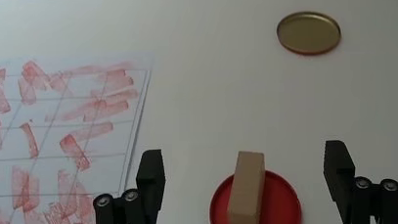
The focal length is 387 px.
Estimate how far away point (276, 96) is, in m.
0.351
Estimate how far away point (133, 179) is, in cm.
30.2
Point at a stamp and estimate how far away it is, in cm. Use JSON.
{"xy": [246, 190], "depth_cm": 24.6}
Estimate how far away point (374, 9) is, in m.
0.428
